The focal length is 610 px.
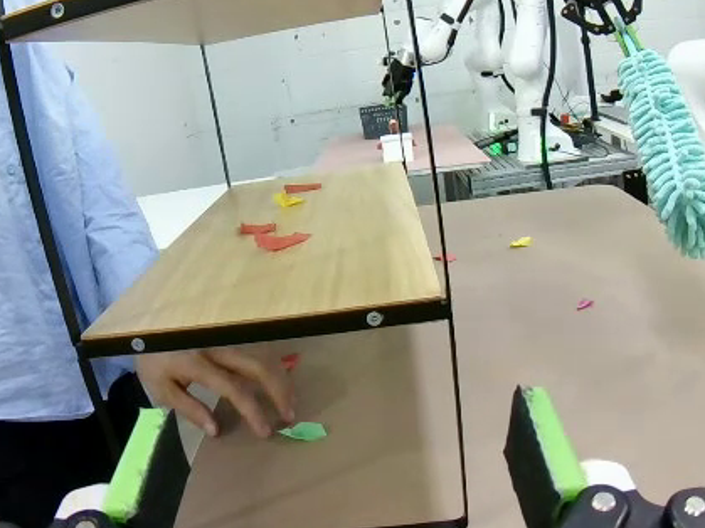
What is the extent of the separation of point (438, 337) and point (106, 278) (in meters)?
0.344

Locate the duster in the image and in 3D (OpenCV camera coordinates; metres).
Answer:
(667, 145), at (0.300, -0.107, 0.517)

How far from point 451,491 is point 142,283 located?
0.826 ft

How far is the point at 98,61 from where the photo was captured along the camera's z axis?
91.17 inches

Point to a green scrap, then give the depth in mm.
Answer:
[302, 432], 481 mm

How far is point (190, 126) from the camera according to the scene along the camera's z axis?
342.1 cm

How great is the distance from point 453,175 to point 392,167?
4.505ft

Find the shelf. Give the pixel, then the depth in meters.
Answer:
(280,269), 0.376 meters

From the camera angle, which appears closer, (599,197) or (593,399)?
(593,399)

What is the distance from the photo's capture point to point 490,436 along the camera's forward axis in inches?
17.48

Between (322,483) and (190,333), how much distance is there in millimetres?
178

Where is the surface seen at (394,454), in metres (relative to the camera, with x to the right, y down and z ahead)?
(0.033, 0.143, 0.443)

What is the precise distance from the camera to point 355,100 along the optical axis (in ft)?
11.614

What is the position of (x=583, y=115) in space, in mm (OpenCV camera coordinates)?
(998, -622, 2440)

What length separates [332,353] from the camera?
61.3 centimetres

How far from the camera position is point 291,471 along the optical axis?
43.8 centimetres

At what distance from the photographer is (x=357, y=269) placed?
0.356 metres

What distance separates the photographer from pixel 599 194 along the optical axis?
3.303 feet
